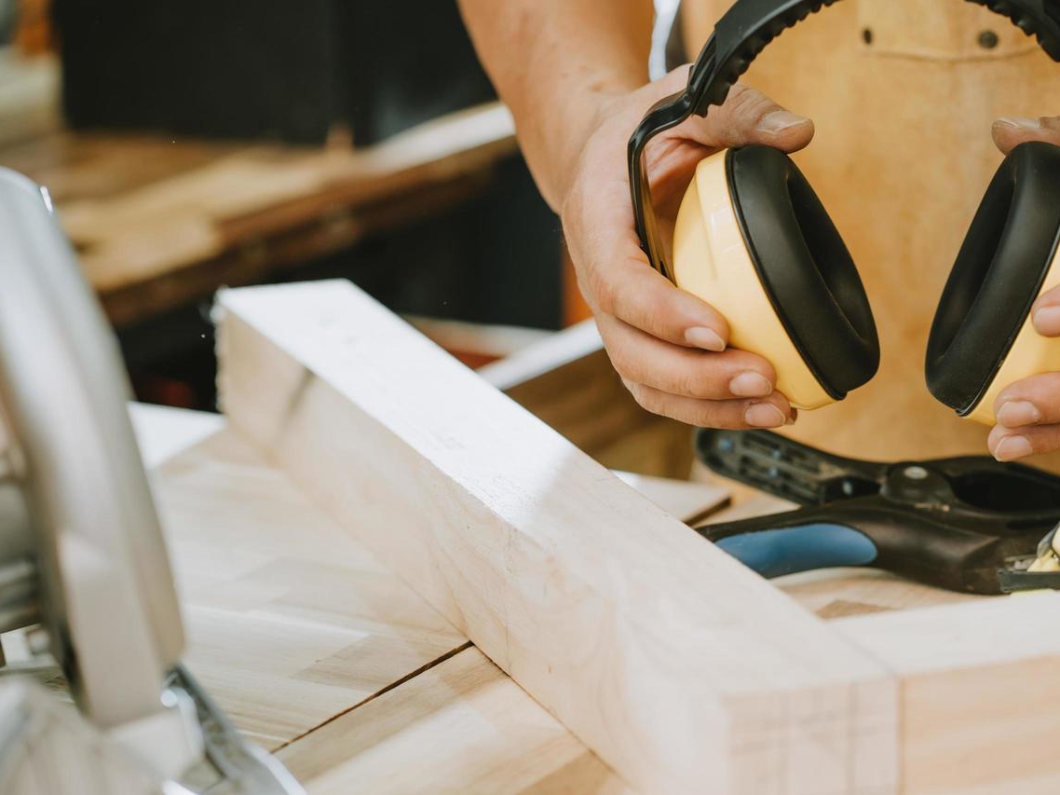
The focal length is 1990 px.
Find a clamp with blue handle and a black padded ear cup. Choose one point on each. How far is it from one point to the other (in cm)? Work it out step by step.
Clamp with blue handle: pixel (886, 511), depth ≈ 81.8 cm
Black padded ear cup: pixel (999, 271), depth ≈ 72.0 cm
Difference in the image plane ≈ 9.9 cm
Depth difference = 81.8 - 72.0 = 9.8 cm
Straight-line distance = √(difference in the image plane² + depth difference²) = √(9.9² + 9.8²) = 13.9 cm
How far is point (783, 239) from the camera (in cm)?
73.1
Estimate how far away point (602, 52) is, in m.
1.027
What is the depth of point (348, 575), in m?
0.844
